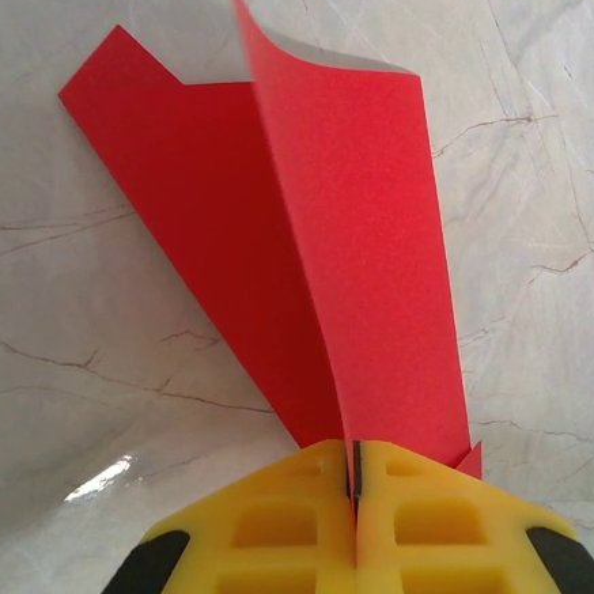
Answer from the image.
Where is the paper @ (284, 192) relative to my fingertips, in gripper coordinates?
1.4 centimetres left; 3.8 centimetres up; 3.7 centimetres forward

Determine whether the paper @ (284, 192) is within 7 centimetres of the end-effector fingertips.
yes

